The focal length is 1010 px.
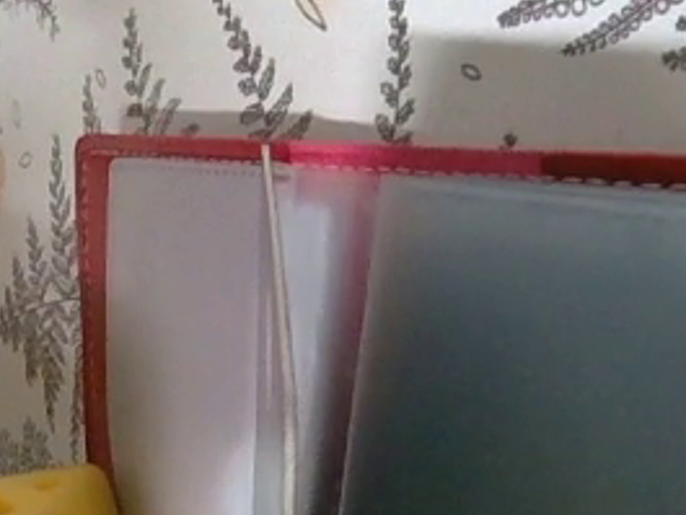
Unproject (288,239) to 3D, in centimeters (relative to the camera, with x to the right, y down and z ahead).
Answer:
(-0.7, -0.2, 13.4)

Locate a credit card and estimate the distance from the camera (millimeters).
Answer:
(288, 472), 132 millimeters

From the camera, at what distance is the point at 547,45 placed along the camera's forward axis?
0.366 feet

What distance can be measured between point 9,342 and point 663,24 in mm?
173

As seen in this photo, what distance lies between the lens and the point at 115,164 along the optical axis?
0.580 ft

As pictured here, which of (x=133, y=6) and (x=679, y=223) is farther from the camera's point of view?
(x=133, y=6)

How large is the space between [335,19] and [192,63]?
0.121 feet

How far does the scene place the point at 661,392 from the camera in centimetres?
8.7

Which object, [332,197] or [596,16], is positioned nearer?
[596,16]

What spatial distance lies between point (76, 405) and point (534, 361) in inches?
4.93

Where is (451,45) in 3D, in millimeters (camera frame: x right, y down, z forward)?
(13, -25, 122)

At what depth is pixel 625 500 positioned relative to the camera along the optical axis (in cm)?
8.9

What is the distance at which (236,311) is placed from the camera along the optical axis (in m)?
0.143

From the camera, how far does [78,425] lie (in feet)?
0.648

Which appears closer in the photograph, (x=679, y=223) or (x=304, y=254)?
(x=679, y=223)

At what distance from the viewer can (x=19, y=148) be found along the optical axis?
0.225 metres

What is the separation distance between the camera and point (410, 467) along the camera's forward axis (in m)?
0.112
